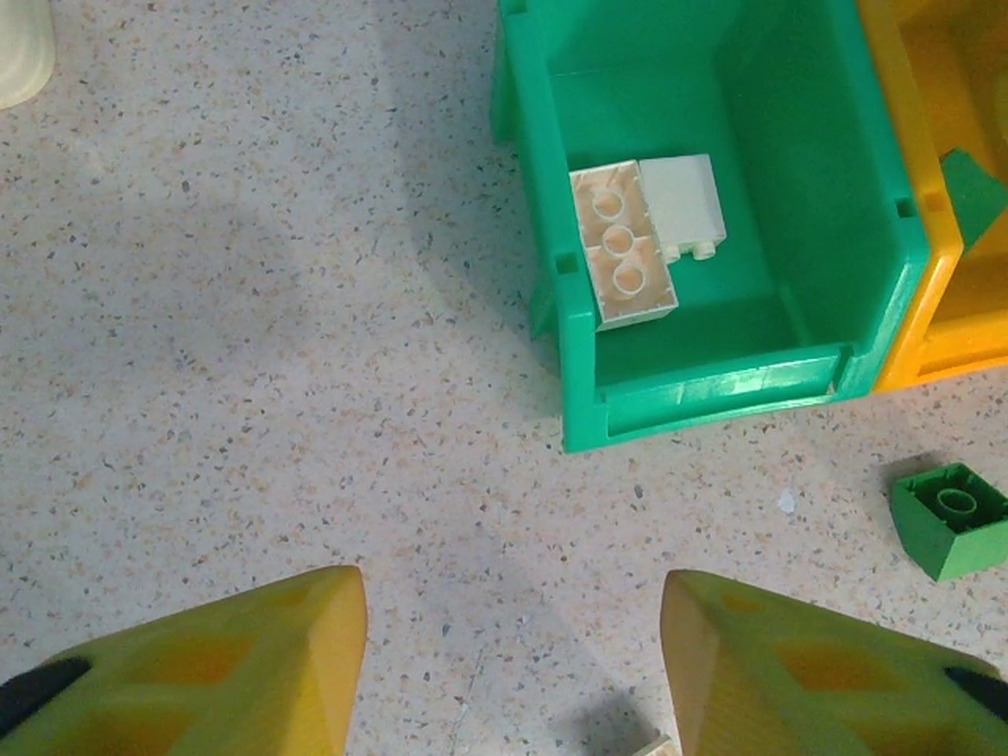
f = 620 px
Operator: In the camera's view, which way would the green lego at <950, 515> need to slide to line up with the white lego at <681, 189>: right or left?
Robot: left
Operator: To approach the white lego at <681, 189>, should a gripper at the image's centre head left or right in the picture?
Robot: right
